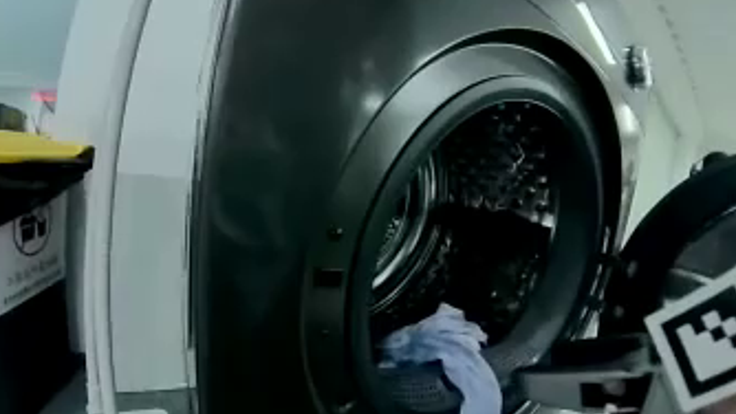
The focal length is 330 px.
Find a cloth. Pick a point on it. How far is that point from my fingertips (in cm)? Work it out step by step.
Where the fingertips would meet: pixel (392, 410), depth ≈ 11.0 cm
Cloth: pixel (446, 340), depth ≈ 41.2 cm
Ahead = object depth - fingertip depth = 41.2 - 11.0 = 30.2 cm
Right of the fingertips ≈ 9.0 cm
Down from the fingertips ≈ 5.2 cm
Straight-line distance = sqrt(ahead^2 + right^2 + down^2) = sqrt(30.2^2 + 9.0^2 + 5.2^2) = 31.9 cm
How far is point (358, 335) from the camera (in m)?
0.242
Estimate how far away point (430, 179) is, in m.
0.786
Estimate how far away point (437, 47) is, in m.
0.191
